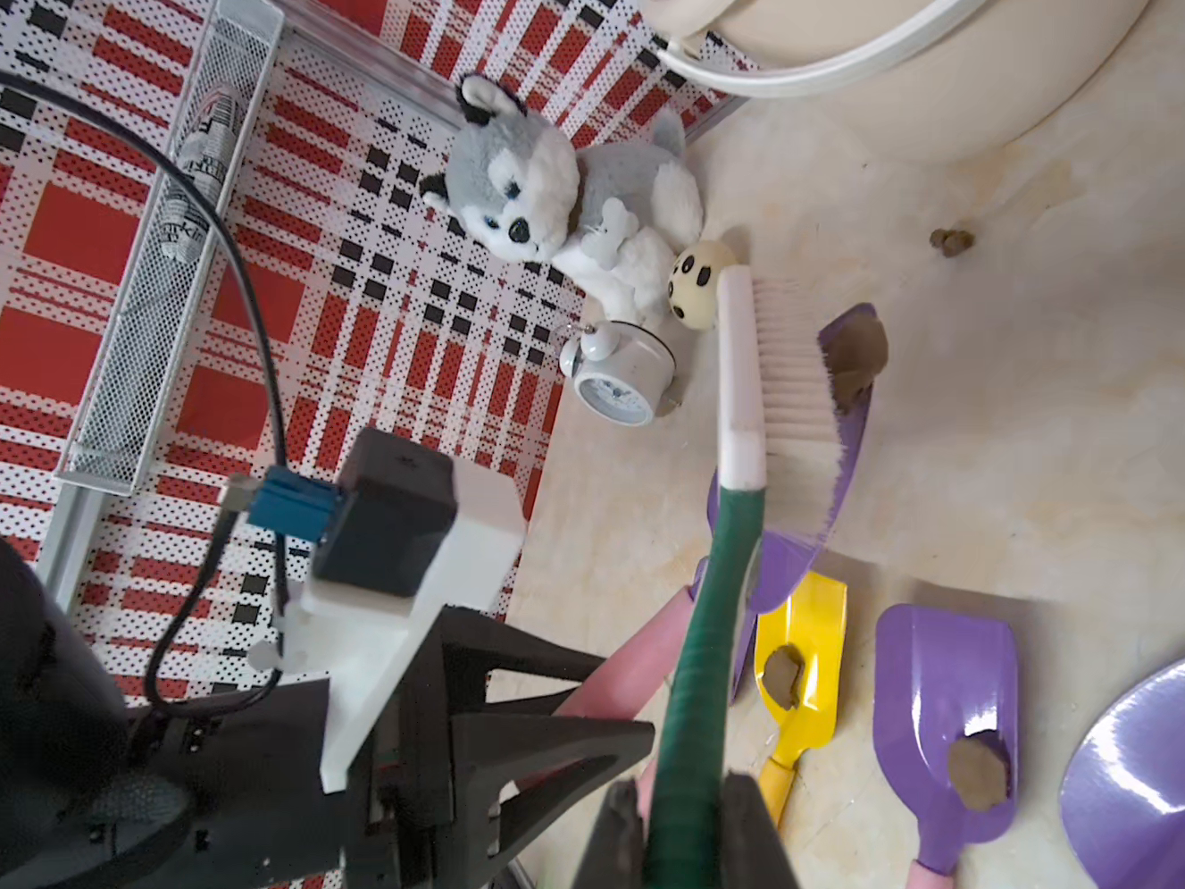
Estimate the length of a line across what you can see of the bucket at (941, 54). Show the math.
Physical size: about 20.5 cm
Opposite edges: (666, 61), (1103, 61)
Apparent size = 1103 - 666 = 437 px
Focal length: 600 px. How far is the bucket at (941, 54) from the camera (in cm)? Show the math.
Depth = focal length * physical size / apparent size = 600 * 20.5 / 437 = 28.1 cm
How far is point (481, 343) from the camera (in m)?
0.778
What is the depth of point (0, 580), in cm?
13.1
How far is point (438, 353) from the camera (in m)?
0.748
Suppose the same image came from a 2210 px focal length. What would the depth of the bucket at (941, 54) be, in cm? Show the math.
Depth = focal length * physical size / apparent size = 2210 * 20.5 / 437 = 103.7 cm
